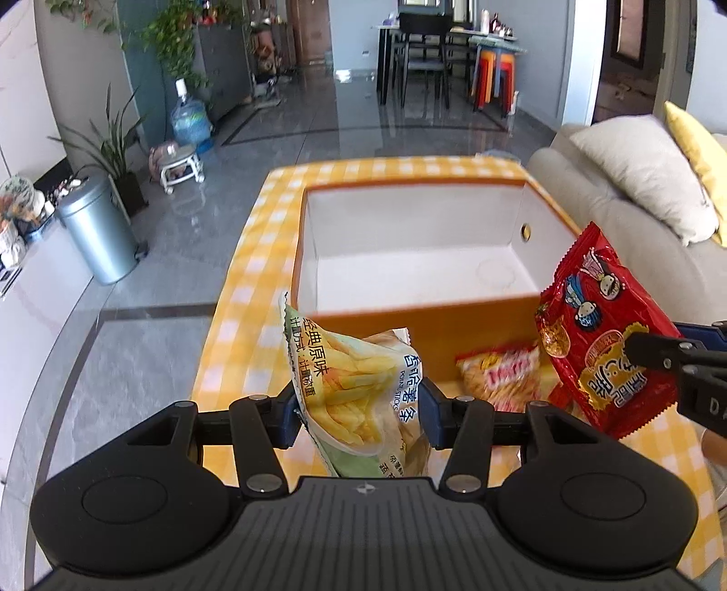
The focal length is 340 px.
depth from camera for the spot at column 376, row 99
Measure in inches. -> 108.7 in.
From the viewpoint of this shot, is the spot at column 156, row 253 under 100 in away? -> Yes.
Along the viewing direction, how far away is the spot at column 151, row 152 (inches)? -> 62.7 in.
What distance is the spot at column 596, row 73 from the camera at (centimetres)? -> 148.3 cm.
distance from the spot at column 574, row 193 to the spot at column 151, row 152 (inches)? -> 83.3 in.
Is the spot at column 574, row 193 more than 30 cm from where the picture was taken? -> Yes.
